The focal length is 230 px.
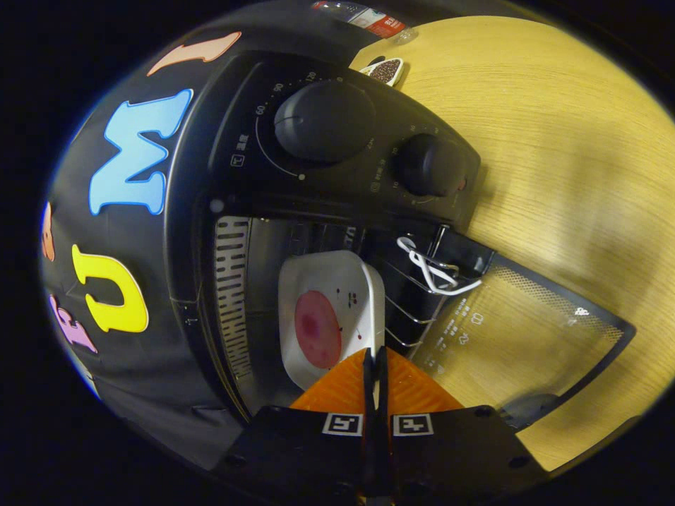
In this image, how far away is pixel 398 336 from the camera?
0.502ft

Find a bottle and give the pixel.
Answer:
[370,17]

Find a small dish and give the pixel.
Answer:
[384, 70]

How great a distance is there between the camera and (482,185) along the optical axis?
13.6 cm

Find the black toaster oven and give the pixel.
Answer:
(207,183)

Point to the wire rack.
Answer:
(411, 303)

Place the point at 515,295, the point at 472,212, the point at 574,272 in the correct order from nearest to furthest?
the point at 574,272 → the point at 515,295 → the point at 472,212

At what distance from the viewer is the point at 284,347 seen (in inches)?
8.45

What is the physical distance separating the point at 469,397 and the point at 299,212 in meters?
0.187

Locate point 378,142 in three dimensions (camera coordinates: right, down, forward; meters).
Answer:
(0.015, -0.055, 0.086)

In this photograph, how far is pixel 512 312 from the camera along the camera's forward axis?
4.18 inches

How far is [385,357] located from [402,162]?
0.120 metres

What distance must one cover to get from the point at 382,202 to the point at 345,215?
0.020 m

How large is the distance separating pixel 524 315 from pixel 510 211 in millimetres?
80

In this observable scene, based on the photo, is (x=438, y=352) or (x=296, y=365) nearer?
(x=438, y=352)

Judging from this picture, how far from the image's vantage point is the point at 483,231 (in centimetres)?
13.5

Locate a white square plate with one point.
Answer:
(340, 281)

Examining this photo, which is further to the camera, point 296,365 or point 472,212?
point 296,365

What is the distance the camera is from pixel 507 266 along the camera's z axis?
115mm

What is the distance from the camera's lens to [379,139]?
8.5 cm

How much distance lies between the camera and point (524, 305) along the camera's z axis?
0.100 m

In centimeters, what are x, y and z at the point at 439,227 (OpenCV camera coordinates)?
(6.3, -1.9, 13.1)

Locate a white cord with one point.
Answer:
[433,272]
